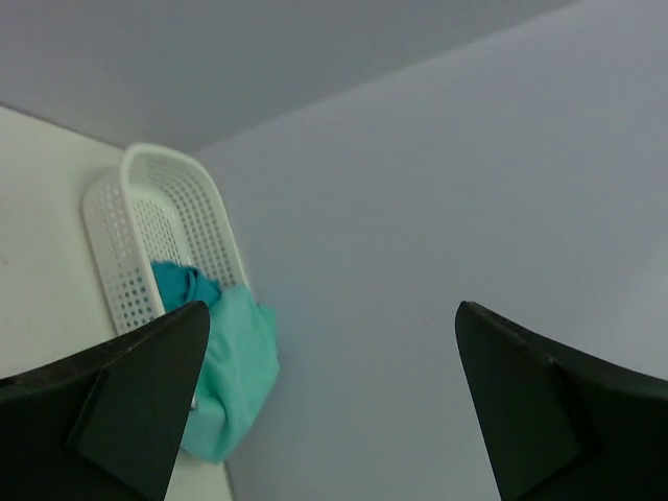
point (501, 173) depth - 58.0 cm
point (623, 112) range from camera - 53.1 cm
deeper of point (352, 209) and point (215, 419) - Point (352, 209)
Distance (point (623, 112), point (501, 173)) - 16.6 cm
